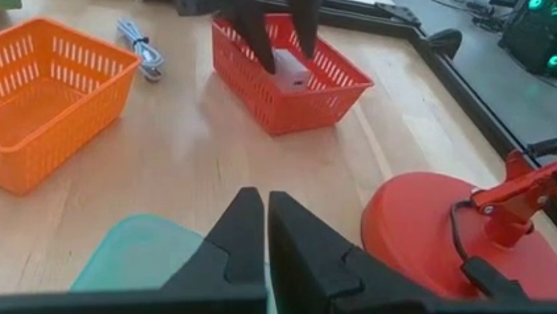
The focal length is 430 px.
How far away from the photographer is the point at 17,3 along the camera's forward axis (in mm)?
433

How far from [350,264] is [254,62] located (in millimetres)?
353

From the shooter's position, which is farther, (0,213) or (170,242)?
(0,213)

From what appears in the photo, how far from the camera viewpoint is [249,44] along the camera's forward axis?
1.337 feet

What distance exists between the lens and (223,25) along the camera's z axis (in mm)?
450

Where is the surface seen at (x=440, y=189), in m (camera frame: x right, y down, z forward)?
(0.136, 0.027, 0.382)

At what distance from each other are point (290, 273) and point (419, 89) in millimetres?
542

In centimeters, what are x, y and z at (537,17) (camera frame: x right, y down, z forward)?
(189.9, -102.6, 334.5)

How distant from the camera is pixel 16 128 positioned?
32.8 cm

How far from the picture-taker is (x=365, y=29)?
686 millimetres

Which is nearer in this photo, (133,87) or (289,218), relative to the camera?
(289,218)

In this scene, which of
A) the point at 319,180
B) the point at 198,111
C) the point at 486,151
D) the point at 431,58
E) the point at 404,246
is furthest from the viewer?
the point at 431,58

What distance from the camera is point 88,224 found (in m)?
0.282

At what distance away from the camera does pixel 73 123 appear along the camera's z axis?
29.2 cm

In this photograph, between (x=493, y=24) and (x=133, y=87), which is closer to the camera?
(x=133, y=87)

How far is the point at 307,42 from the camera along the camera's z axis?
43.9 centimetres

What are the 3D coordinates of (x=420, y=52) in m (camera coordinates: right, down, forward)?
(0.212, -0.158, 0.670)

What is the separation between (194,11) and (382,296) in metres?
0.335

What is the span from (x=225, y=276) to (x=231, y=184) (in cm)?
28.9

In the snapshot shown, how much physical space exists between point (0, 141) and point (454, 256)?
35.1 cm

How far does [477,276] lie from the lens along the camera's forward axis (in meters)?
0.282

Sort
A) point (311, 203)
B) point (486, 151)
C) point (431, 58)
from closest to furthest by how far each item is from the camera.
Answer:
point (311, 203), point (486, 151), point (431, 58)

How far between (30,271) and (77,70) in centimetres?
19.6
